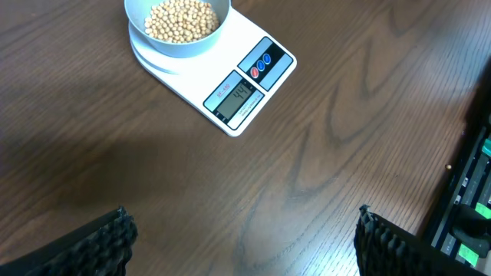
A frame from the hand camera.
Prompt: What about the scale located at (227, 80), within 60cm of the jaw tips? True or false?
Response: true

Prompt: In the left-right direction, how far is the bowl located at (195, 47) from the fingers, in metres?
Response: 0.059m left

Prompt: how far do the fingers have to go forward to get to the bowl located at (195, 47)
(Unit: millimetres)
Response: approx. 231mm

